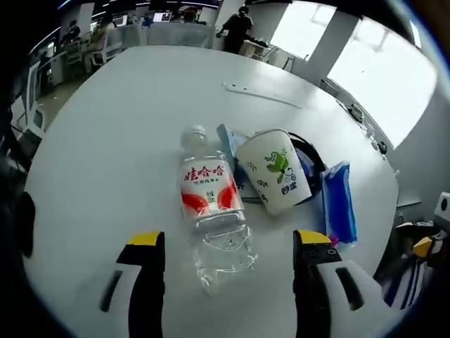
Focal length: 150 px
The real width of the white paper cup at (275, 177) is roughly 2in.
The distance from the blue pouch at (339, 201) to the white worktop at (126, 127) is 14in.
